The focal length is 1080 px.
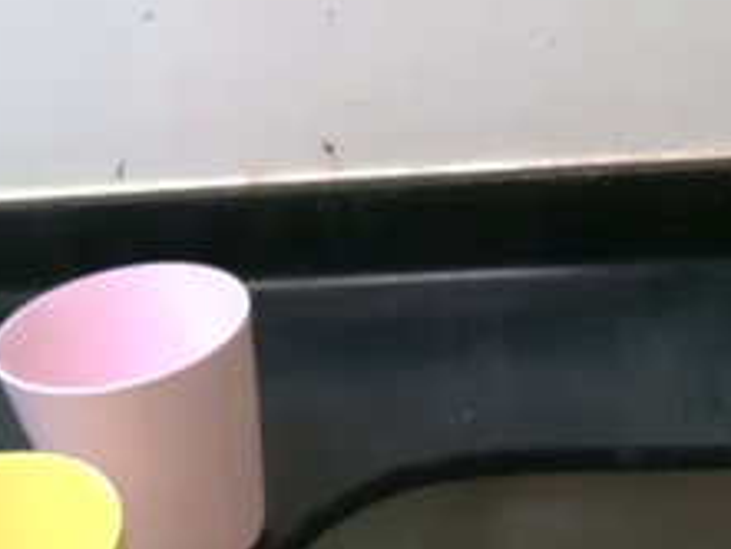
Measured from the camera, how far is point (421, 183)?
477 mm

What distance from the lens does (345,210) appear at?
483 millimetres

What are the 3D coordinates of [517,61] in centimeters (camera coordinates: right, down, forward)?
(6.6, -9.0, 47.2)

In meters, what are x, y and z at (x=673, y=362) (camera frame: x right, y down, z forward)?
(0.114, 0.032, 0.392)

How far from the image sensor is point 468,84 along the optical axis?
1.570ft

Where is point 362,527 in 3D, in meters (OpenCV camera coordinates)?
(-0.001, 0.080, 0.335)

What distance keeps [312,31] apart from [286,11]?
0.045 feet

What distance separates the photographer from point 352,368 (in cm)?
41.6

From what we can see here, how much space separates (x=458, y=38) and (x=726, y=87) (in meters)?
0.116

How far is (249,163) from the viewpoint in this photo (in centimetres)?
50.6

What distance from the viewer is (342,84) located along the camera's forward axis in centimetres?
48.7

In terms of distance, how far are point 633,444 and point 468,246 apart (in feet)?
0.526

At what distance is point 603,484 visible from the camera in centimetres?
32.6

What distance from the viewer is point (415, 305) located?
45.4 centimetres

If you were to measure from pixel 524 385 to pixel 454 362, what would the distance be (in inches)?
1.26

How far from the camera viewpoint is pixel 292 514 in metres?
0.340

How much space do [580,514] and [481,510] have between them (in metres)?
0.031

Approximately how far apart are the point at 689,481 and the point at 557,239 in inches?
6.67
